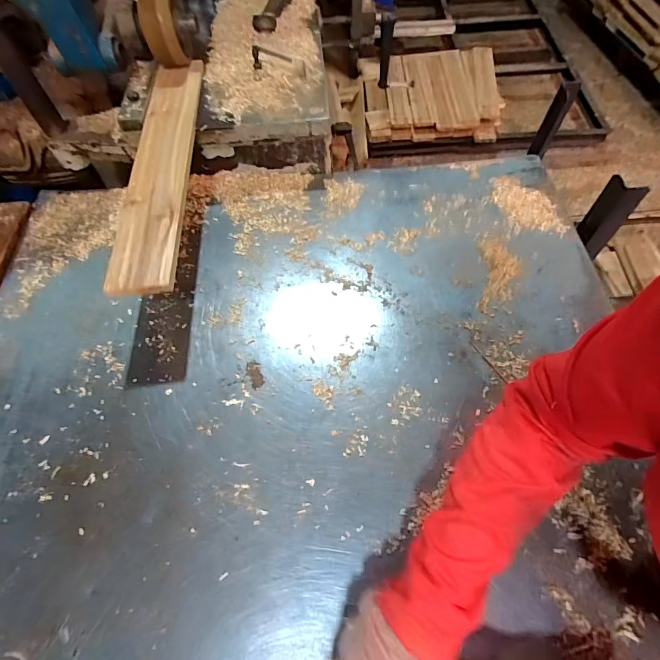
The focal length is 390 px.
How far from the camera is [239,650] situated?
386 mm

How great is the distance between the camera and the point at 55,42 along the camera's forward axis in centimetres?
58.9

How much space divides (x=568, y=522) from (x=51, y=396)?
0.654 m

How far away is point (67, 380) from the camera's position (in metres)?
0.535

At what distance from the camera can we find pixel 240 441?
1.605 ft

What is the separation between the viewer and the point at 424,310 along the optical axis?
0.570 metres

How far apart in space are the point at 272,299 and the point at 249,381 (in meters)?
0.137

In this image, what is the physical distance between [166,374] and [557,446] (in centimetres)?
46.2

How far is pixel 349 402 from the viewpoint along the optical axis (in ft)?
1.667

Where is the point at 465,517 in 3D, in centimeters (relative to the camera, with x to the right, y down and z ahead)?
(11.2, 15.4, 32.3)

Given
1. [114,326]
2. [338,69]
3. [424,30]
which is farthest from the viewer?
[424,30]

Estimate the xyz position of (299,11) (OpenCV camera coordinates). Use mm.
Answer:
(-62, -657, 824)

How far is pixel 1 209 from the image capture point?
692 mm

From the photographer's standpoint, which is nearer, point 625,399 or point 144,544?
point 625,399

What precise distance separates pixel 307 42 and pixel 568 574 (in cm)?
91.8

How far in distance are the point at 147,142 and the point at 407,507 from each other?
64.1cm

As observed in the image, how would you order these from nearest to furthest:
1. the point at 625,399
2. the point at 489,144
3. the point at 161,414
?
the point at 625,399 → the point at 161,414 → the point at 489,144

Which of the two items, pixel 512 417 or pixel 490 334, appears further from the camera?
pixel 490 334

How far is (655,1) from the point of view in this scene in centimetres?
173.2

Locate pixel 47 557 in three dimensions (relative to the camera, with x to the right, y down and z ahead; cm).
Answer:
(-31.3, 25.2, 43.1)

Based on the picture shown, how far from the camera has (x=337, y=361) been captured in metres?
0.535

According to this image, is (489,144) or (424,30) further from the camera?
(424,30)

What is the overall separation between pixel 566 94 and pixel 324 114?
1.356 ft
